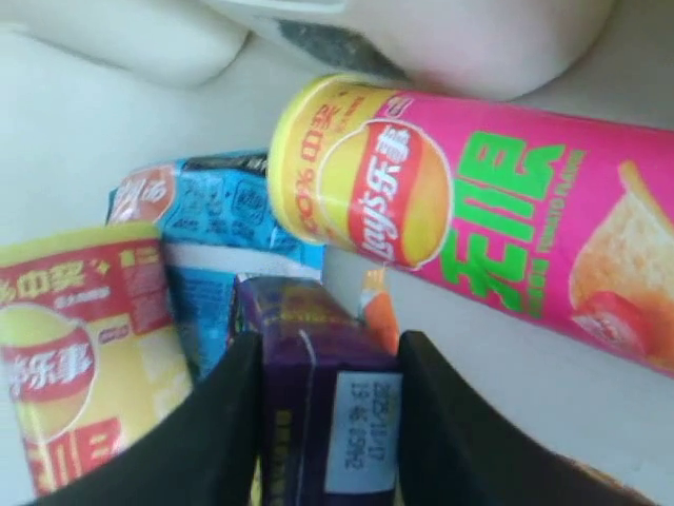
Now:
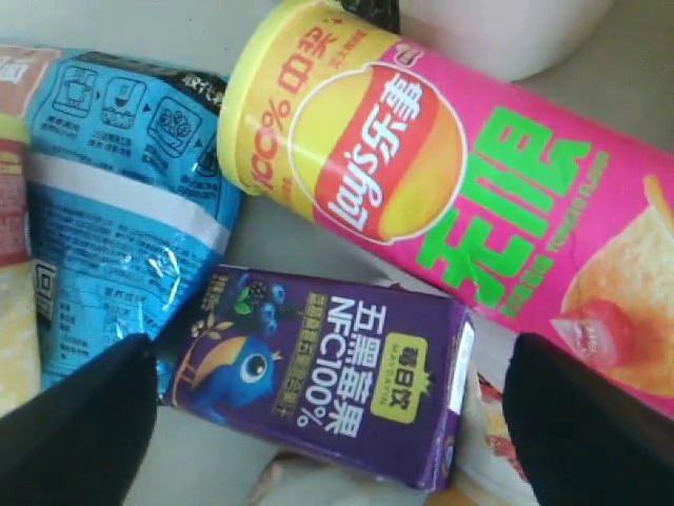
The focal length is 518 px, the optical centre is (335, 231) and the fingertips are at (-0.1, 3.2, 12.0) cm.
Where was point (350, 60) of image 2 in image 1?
[350, 124]
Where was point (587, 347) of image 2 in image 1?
[614, 338]
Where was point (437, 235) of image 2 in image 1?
[448, 255]
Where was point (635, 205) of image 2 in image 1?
[612, 194]
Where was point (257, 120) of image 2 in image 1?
[293, 188]
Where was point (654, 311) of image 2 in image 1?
[653, 294]
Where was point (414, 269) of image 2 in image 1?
[448, 286]
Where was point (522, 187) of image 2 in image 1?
[504, 199]
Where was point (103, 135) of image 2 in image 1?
[212, 223]
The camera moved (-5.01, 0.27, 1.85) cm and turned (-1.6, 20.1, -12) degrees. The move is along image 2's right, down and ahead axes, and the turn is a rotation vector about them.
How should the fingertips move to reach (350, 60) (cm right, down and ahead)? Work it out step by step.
In image 1: (350, 124)
Lens distortion: small
Without the rotation = (350, 124) rotated by (1.6, -20.1, 12) degrees = (189, 90)
Disparity in x = 189 - 350 = -161 px
Pixels from centre = 189 - 335 = -146 px
Depth = (focal length * move right - pixels from centre * move ahead) / disparity = (518 * (-5.01) - (-146) * 1.85) / (-161) = (-2595.18 - (-270.1)) / (-161) = -2325.08 / (-161) = 14.4 cm
Right of the camera = (x - centre x) * depth / focal length = (350 - 335) * 14.4 / 518 = 0.4 cm
Down from the camera = (y - centre y) * depth / focal length = (60 - 231) * 14.4 / 518 = -4.8 cm
Offset = (right, down, depth) - fingertips = (0.4, -4.8, 14.4) - (-0.1, 3.2, 12.0) = (0.5, -8.0, 2.4) cm
Between the fingers? no
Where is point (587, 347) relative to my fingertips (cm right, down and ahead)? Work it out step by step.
In image 1: (614, 338)
Lens distortion: small
Without the rotation = (614, 338) rotated by (1.6, -20.1, 12) degrees = (387, 344)
Disparity in x = 387 - 587 = -200 px
Pixels from centre = 387 - 335 = 52 px
Depth = (focal length * move right - pixels from centre * move ahead) / disparity = (518 * (-5.01) - 52 * 1.85) / (-200) = (-2595.18 - 96.2) / (-200) = -2691.38 / (-200) = 13.5 cm
Right of the camera = (x - centre x) * depth / focal length = (587 - 335) * 13.5 / 518 = 6.6 cm
Down from the camera = (y - centre y) * depth / focal length = (347 - 231) * 13.5 / 518 = 3.0 cm
Offset = (right, down, depth) - fingertips = (6.6, 3.0, 13.5) - (-0.1, 3.2, 12.0) = (6.7, -0.2, 1.5) cm
Between the fingers? no
